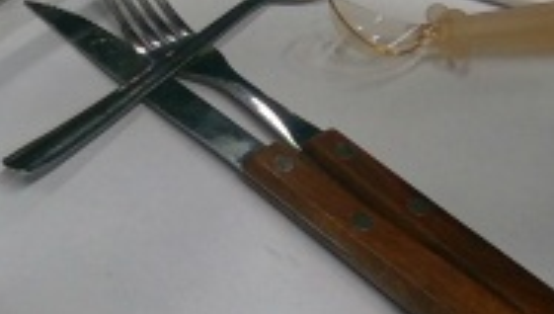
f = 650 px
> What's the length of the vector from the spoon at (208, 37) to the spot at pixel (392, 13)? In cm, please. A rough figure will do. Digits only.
9
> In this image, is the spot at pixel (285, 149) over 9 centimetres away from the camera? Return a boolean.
true
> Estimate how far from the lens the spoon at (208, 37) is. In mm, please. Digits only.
229
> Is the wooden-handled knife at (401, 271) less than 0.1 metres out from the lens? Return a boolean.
false
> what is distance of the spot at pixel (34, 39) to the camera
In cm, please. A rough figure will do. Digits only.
21
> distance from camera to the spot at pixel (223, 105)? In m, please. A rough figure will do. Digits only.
0.21
